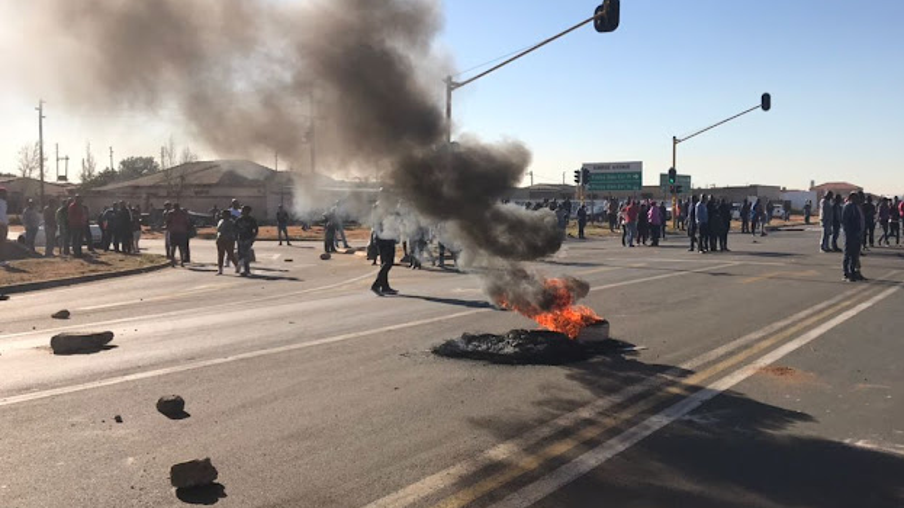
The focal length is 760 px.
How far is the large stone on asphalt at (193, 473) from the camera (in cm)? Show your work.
Edges: (169, 479), (217, 470)
Real size ~ 27.7 cm
Size in pixels = sqrt((217 - 169)**2 + (479 - 470)**2) = 49 px
Depth = focal length * real size / size in pixels = 760 * 27.7 / 49 = 429.6 cm
